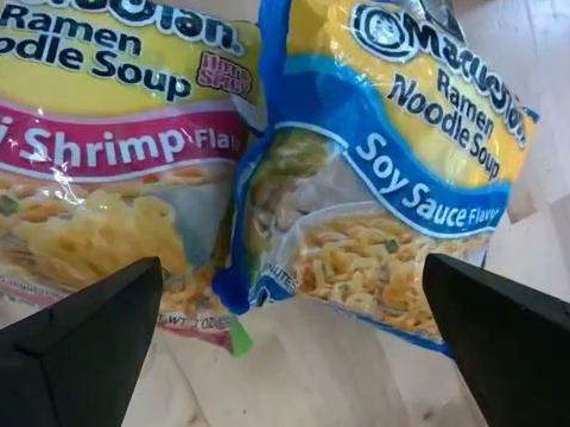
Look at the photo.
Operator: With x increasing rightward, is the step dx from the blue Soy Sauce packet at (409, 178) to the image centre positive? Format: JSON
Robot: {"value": "no"}
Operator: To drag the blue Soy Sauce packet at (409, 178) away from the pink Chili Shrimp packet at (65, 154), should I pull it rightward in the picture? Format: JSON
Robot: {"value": "yes"}
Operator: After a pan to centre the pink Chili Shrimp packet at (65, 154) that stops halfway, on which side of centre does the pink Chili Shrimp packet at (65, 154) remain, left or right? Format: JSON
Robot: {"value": "left"}
